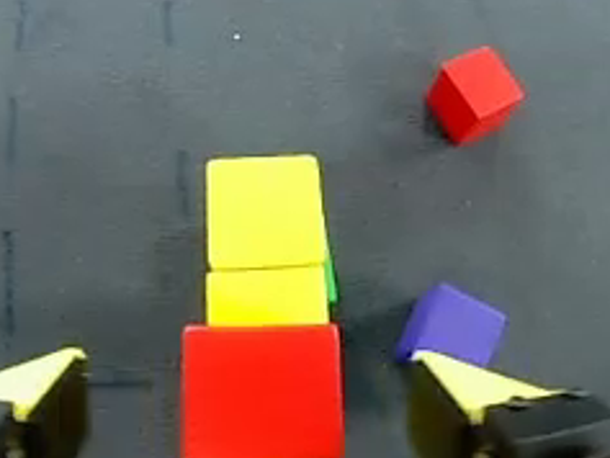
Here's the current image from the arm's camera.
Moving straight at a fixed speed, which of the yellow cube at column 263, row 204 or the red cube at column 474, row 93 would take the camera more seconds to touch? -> the red cube
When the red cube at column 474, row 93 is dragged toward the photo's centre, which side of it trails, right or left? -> right
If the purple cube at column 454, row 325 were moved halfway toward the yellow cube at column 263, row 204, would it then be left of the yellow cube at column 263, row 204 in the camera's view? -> no
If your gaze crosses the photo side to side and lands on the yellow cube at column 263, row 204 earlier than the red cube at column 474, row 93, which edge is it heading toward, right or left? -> right
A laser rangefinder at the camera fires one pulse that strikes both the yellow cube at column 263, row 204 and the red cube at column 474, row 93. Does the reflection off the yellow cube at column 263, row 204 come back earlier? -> yes
